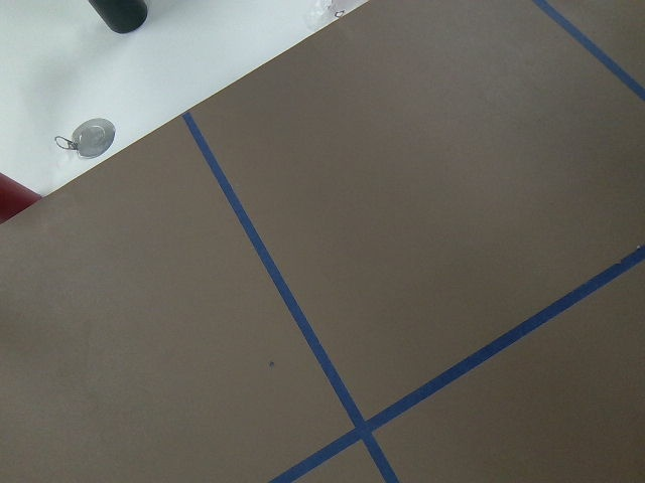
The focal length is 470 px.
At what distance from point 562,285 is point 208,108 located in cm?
41.7

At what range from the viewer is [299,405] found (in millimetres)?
419

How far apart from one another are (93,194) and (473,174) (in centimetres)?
41.6

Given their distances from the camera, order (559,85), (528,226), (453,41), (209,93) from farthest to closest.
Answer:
1. (209,93)
2. (453,41)
3. (559,85)
4. (528,226)

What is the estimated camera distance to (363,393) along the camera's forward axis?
41.3cm

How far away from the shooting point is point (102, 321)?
48.0cm

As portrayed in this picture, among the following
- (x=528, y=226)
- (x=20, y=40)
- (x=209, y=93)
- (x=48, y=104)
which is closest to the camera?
(x=528, y=226)

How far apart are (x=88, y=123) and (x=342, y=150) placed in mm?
425

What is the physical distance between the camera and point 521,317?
1.347ft

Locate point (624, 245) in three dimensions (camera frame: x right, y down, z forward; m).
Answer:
(0.268, 0.001, 0.415)

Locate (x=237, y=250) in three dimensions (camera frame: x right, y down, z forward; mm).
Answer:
(-87, 7, 479)

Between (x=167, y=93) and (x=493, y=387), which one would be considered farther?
(x=167, y=93)

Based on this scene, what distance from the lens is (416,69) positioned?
1.677ft

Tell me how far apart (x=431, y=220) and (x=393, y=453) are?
0.21 meters

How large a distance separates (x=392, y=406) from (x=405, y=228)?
16.4 cm

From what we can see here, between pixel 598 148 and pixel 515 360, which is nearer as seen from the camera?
pixel 515 360

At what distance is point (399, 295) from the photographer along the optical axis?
436mm

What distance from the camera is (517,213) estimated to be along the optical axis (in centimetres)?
44.1

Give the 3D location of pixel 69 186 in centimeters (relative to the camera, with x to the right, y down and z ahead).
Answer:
(-29.4, -6.6, 54.2)

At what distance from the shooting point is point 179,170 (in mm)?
522

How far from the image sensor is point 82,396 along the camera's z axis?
1.499ft

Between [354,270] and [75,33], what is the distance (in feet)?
2.12

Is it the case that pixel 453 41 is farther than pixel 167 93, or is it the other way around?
pixel 167 93
